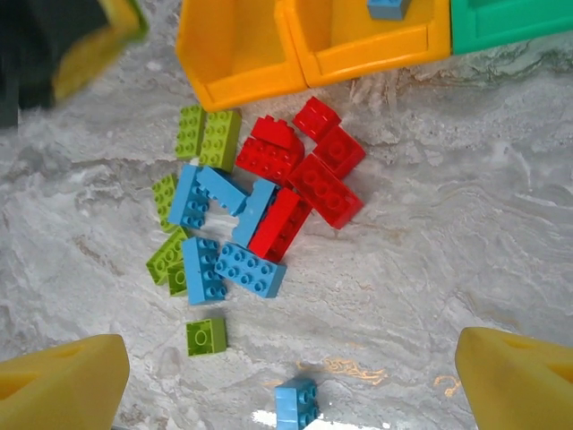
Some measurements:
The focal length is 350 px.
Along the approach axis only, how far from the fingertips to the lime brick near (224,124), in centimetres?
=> 30.7 centimetres
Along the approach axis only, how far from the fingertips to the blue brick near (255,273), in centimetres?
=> 19.4 centimetres
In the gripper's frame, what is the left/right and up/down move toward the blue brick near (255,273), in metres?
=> left: 0.029 metres / down: 0.110 metres
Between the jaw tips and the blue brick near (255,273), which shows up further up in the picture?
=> the blue brick near (255,273)
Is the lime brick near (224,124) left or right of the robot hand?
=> left
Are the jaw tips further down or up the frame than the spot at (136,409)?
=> up
